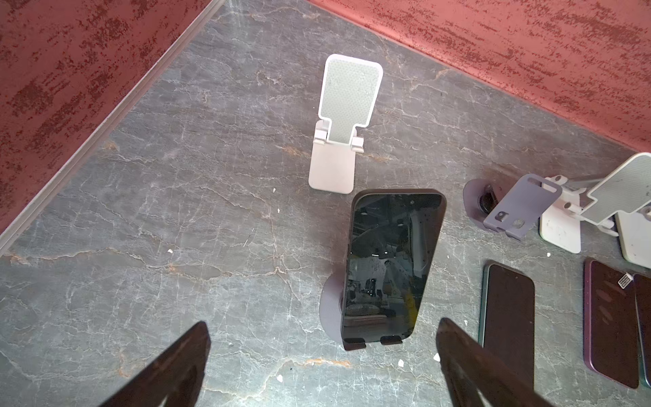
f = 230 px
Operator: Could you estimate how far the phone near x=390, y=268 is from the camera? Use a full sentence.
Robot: The z-distance from the camera to the phone near x=390, y=268 is 18.7 centimetres.
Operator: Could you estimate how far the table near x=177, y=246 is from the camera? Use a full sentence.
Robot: The z-distance from the camera to the table near x=177, y=246 is 28.1 centimetres.
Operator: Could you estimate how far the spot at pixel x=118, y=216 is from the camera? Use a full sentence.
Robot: The z-distance from the camera to the spot at pixel x=118, y=216 is 28.2 centimetres.
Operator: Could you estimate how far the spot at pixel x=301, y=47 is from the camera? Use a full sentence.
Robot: The z-distance from the camera to the spot at pixel x=301, y=47 is 41.4 centimetres.
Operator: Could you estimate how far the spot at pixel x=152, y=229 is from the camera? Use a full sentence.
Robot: The z-distance from the camera to the spot at pixel x=152, y=229 is 28.2 centimetres.
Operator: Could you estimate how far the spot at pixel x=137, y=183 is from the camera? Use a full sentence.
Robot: The z-distance from the camera to the spot at pixel x=137, y=183 is 29.7 centimetres.
